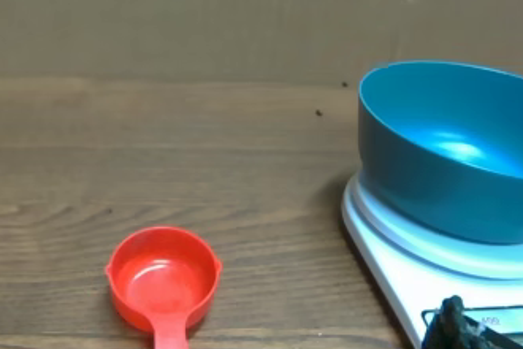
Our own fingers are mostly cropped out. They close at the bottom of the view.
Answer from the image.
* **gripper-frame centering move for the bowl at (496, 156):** right by 24.4 centimeters, down by 10.8 centimeters
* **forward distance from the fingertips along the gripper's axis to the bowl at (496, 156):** 29.0 centimeters
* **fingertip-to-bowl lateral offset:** right by 24.4 centimeters
